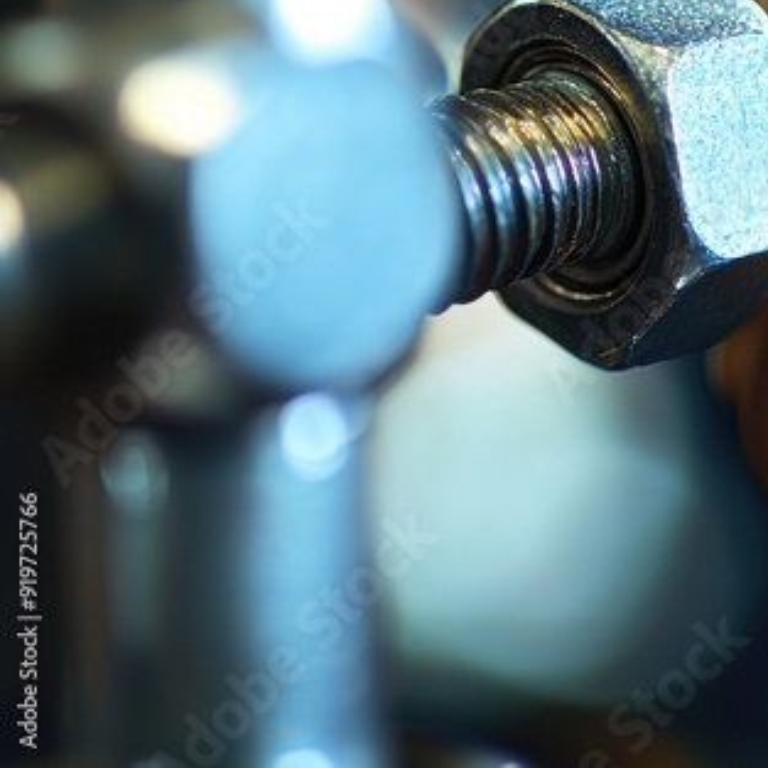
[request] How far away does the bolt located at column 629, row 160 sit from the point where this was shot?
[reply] approx. 147mm
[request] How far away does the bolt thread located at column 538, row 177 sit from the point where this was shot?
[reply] approx. 141mm
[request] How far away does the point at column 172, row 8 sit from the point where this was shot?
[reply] approx. 126mm
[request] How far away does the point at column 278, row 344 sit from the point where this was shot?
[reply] approx. 121mm
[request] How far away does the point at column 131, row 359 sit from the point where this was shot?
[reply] approx. 120mm
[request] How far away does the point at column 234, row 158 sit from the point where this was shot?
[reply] approx. 118mm
